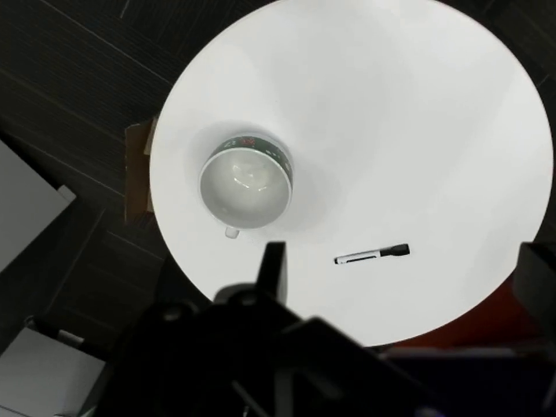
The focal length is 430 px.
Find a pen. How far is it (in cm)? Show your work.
Position in the image: (398, 251)
Edge pixels: (335, 263), (409, 248)
Apparent span = sqrt((409 - 335)^2 + (263 - 248)^2) = 76 px
Real span: about 12.3 cm
Depth = focal length * real span / apparent span = 430 * 12.3 / 76 = 69.6 cm
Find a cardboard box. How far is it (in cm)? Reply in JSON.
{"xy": [140, 132], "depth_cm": 110.2}
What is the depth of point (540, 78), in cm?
124.4
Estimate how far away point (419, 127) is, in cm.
59.3
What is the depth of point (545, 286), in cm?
13.9
